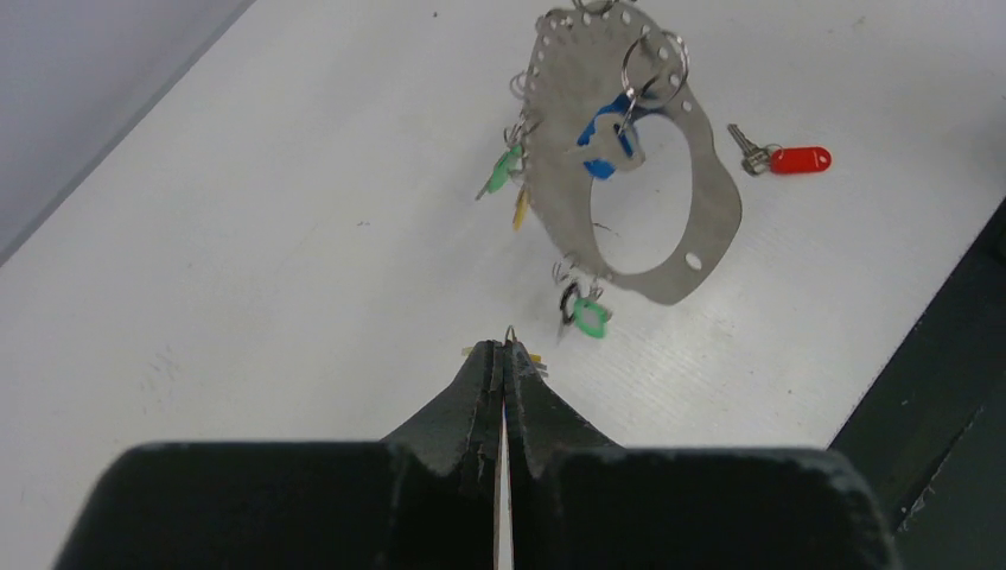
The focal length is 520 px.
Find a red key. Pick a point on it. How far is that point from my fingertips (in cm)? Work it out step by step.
Where the fingertips would meet: pixel (504, 354), depth ~ 14.9 cm
Red key: pixel (808, 159), depth ~ 39.8 cm
Forward = object depth - fingertip depth = 39.8 - 14.9 = 24.9 cm
Right of the fingertips ~ 23.4 cm
Down from the fingertips ~ -12.0 cm
Distance = sqrt(forward**2 + right**2 + down**2) = sqrt(24.9**2 + 23.4**2 + (-12.0)**2) = 36.2 cm
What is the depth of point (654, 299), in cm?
39.4
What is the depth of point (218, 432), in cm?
41.8
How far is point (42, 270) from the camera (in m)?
0.483
